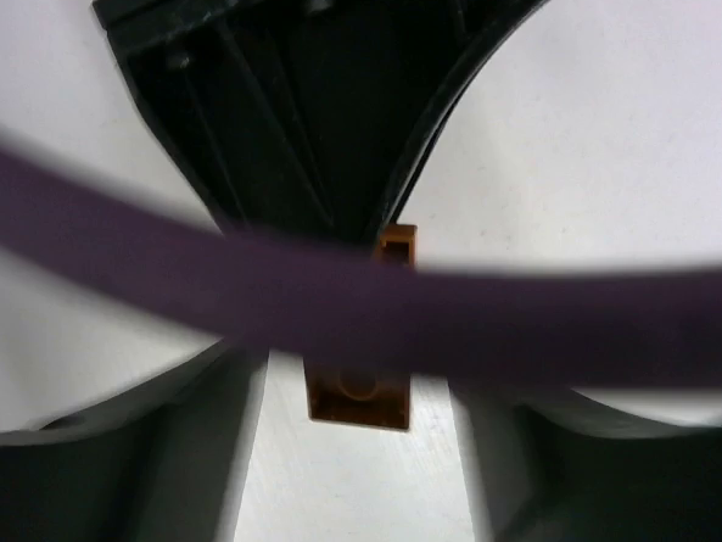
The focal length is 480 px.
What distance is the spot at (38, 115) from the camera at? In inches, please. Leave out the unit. 10.6
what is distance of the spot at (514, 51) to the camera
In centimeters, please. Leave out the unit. 33.2
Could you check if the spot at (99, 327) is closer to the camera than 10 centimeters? No
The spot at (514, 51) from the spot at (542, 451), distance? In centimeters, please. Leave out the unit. 32.6
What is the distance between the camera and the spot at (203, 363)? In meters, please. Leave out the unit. 0.108
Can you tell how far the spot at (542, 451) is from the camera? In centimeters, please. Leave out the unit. 7.4
